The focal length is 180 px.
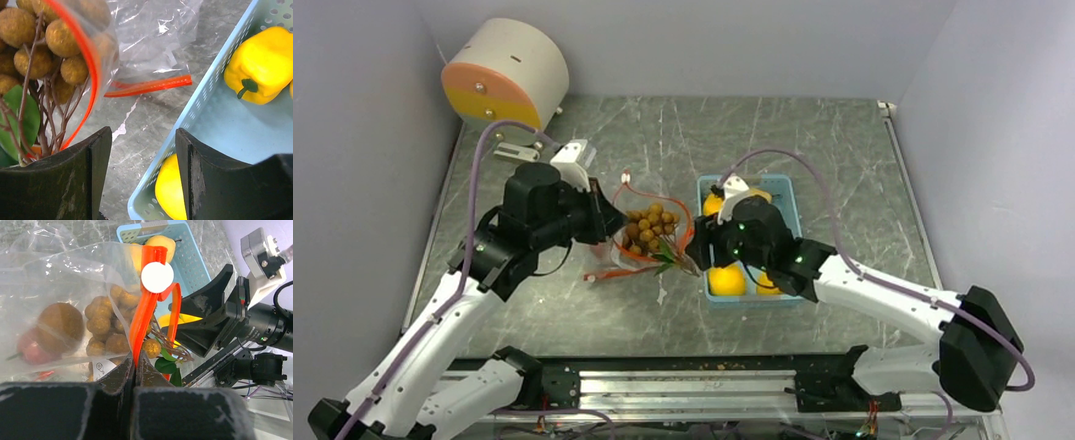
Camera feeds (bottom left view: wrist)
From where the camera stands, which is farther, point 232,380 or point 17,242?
point 232,380

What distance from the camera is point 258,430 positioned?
106.3 centimetres

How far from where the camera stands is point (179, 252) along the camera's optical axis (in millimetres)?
495

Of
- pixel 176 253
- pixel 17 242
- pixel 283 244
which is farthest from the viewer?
pixel 283 244

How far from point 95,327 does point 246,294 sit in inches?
8.57

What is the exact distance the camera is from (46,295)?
1.028 feet

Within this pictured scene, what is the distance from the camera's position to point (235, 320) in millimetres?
207

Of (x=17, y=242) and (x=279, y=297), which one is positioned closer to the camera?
(x=17, y=242)

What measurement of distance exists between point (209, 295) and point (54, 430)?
11.20 inches

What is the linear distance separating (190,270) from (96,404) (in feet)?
1.67

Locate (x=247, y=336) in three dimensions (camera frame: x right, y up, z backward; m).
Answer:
(0.140, -0.007, -0.245)

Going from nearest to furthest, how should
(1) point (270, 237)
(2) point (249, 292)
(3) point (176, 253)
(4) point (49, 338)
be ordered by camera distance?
(1) point (270, 237) → (2) point (249, 292) → (4) point (49, 338) → (3) point (176, 253)

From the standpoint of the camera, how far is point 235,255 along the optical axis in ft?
2.32

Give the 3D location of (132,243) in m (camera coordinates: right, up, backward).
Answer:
(-0.031, 0.204, -0.413)

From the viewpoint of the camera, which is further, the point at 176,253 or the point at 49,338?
the point at 176,253

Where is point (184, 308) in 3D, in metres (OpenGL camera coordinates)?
(0.067, 0.039, -0.313)

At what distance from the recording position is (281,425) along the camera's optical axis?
0.96 metres

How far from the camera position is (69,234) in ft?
1.25

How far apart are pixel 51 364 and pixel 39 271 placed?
171mm

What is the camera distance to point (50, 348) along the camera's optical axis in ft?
0.95

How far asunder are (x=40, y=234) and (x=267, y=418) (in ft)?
4.34

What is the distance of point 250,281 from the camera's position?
0.23 meters
